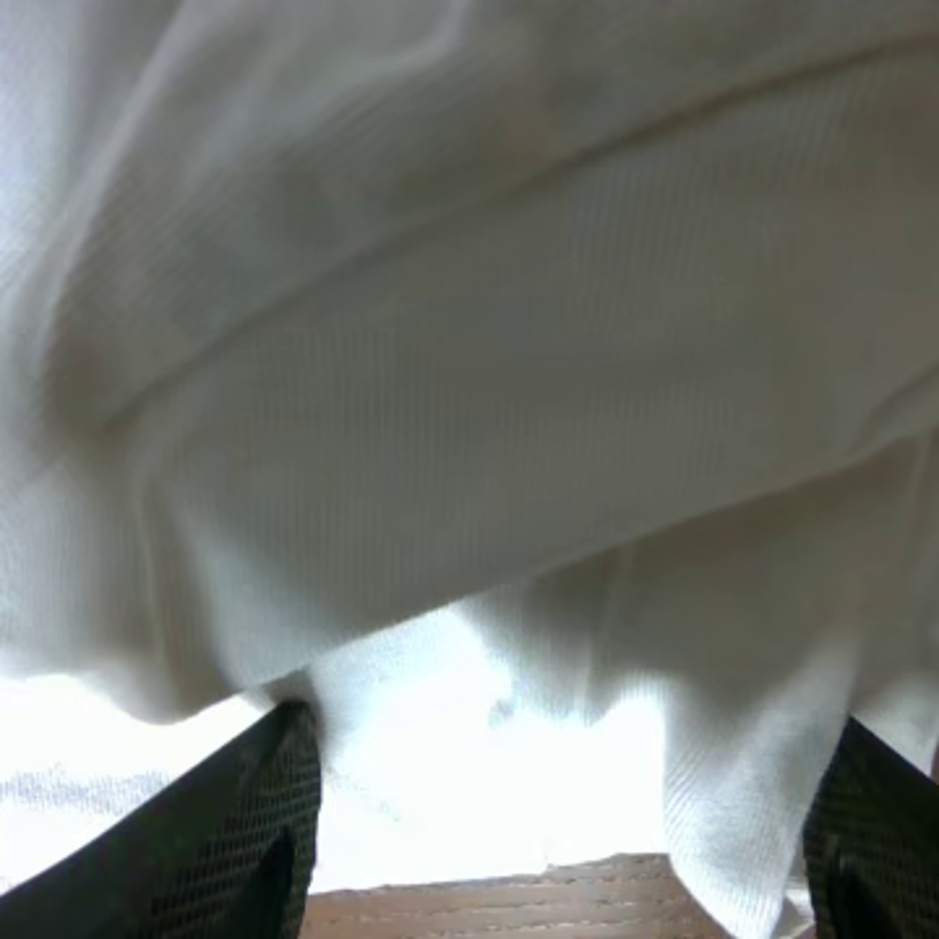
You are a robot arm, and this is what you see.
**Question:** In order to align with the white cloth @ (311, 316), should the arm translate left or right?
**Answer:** Left

